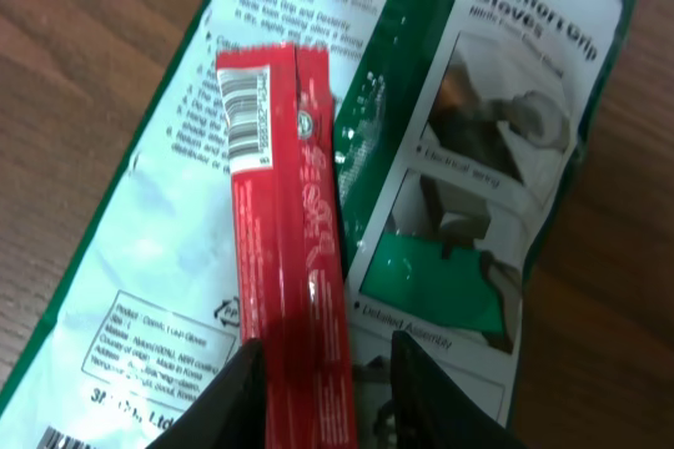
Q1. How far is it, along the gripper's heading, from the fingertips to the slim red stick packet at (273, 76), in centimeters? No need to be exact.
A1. ~5 cm

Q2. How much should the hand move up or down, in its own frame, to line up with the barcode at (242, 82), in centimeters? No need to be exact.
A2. 6 cm up

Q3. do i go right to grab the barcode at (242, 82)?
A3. No

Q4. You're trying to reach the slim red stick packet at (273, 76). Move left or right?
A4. Left

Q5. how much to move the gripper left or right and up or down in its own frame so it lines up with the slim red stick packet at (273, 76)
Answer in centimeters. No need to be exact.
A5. 1 cm left, then 6 cm up

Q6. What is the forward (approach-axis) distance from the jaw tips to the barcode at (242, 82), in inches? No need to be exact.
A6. ~2 in

